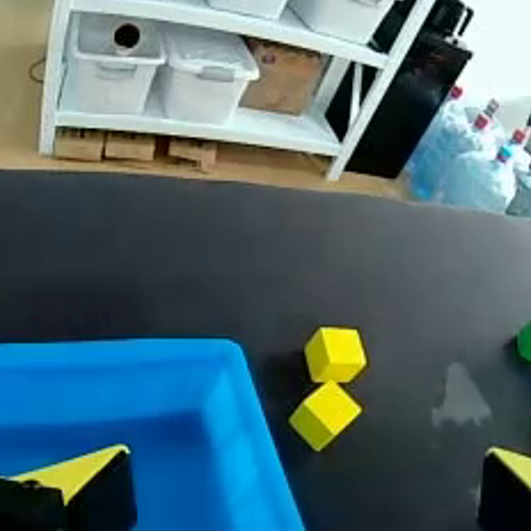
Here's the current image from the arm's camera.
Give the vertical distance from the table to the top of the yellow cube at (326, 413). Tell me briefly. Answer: It reaches 2.8 cm.
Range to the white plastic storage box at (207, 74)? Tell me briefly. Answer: 139.2 cm, roughly.
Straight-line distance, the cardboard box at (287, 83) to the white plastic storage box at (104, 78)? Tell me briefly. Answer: About 67.2 cm apart.
